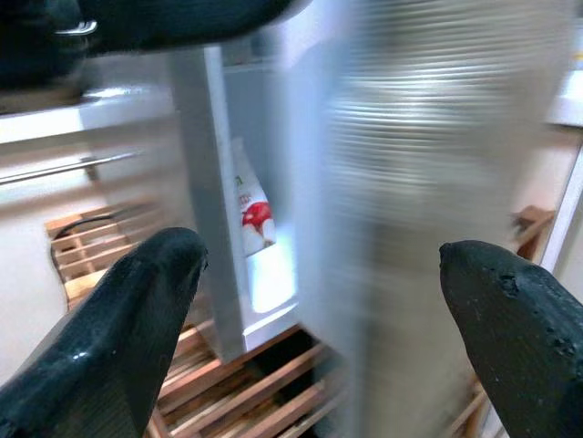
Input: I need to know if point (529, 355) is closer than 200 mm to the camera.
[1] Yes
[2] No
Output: [1] Yes
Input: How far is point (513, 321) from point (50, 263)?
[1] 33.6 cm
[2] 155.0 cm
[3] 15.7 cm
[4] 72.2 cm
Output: [4] 72.2 cm
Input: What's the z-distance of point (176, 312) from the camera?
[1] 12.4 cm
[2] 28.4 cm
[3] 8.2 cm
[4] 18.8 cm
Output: [3] 8.2 cm
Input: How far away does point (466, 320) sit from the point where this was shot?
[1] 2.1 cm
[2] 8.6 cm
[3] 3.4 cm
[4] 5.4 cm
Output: [2] 8.6 cm
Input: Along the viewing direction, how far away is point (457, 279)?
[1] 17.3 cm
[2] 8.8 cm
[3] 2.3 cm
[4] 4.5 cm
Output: [2] 8.8 cm
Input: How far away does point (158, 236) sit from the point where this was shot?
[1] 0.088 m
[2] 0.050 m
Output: [1] 0.088 m
